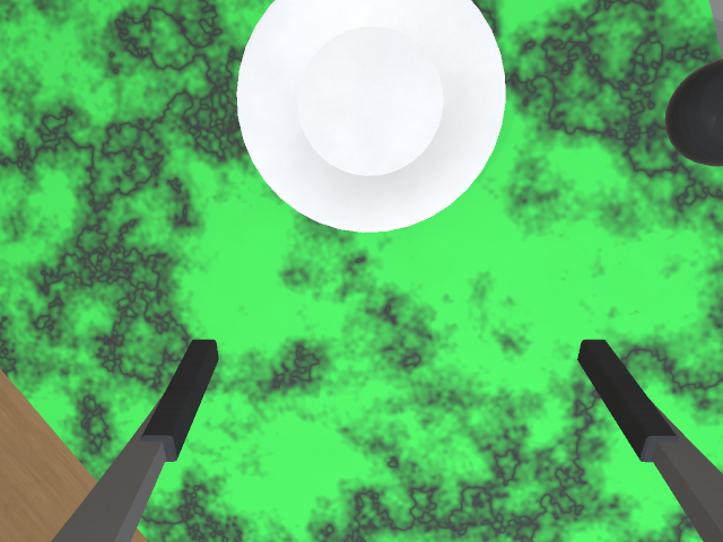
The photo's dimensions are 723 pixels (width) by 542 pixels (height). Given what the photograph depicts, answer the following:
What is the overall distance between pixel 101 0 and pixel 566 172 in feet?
1.024

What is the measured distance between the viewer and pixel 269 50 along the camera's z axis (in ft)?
1.029

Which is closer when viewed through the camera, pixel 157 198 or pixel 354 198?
pixel 354 198

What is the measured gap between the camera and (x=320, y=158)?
0.325 m

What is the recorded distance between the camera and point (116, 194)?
34.2 cm

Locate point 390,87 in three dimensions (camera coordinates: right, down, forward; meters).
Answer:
(0.018, -0.112, 0.319)

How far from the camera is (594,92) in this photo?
0.314 metres

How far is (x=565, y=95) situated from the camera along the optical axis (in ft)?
1.035

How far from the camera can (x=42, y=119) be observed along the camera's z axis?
0.341 meters

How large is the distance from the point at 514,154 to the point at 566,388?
151mm

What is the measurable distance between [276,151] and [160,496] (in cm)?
24.6

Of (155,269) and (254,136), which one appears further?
(155,269)

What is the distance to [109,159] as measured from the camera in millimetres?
340

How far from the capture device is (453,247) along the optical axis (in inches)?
12.93

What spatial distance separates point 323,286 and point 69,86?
21.0cm

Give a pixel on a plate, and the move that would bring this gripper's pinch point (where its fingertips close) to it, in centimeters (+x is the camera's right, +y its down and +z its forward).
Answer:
[371,106], offset (-0.4, -12.3, 17.7)

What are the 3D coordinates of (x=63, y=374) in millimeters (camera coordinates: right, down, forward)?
(-203, 71, 356)
